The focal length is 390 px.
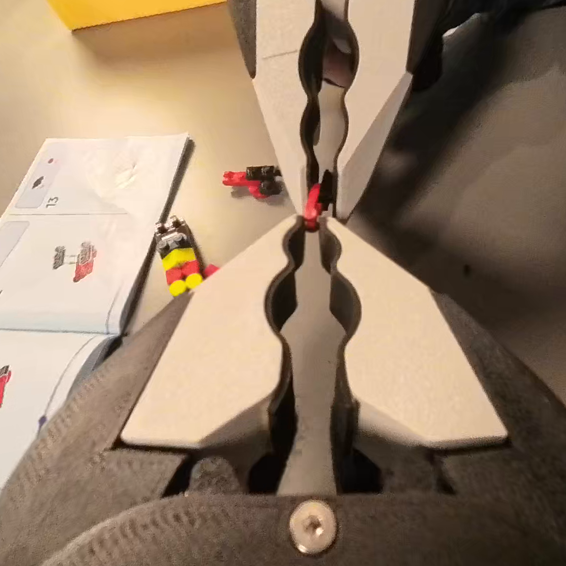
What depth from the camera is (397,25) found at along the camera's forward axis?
0.450ft

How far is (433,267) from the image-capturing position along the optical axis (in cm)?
18.0

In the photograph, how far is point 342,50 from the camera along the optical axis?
0.191m

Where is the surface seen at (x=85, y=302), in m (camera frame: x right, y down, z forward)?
(-0.096, 0.009, 0.204)

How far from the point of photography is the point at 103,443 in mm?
68

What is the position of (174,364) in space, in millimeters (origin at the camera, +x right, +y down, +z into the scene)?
(-21, 16, 81)

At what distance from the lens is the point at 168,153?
248mm

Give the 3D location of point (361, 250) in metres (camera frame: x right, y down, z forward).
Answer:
(0.023, -0.010, 0.111)

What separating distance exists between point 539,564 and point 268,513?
0.034m

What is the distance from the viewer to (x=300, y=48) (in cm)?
14.8

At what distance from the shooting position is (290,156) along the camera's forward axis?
153mm

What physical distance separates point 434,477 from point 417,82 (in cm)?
24.5

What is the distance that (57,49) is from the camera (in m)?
0.339

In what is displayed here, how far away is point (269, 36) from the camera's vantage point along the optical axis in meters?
0.152
